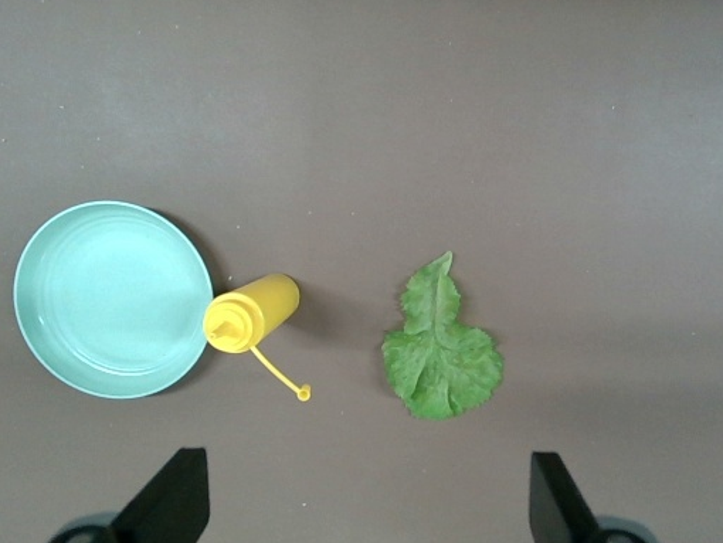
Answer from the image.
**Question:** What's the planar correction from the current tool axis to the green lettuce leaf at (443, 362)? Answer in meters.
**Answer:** 0.047 m right, 0.084 m down

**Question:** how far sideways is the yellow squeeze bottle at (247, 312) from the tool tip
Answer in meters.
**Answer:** 0.109 m left

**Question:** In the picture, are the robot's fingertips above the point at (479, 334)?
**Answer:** no

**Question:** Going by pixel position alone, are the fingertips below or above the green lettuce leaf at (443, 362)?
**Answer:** below

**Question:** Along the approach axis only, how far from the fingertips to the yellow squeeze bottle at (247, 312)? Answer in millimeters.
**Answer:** approx. 250 mm

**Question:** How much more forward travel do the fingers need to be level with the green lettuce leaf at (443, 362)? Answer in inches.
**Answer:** approx. 15.2 in

